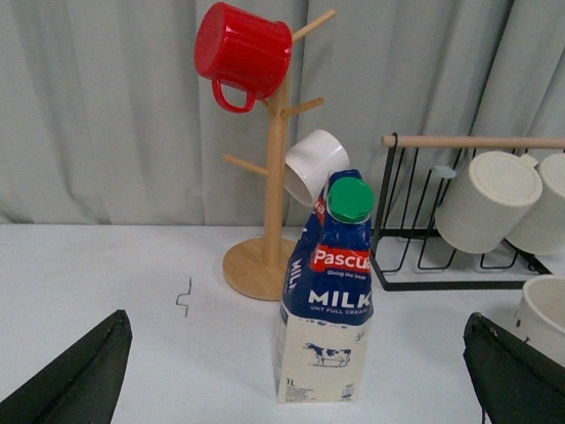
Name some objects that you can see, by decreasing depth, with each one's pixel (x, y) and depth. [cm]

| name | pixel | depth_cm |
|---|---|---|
| wooden mug tree | [255, 268] | 52.5 |
| white mug | [309, 163] | 46.6 |
| white mug | [479, 209] | 43.2 |
| red mug | [238, 48] | 35.6 |
| milk carton | [326, 314] | 30.3 |

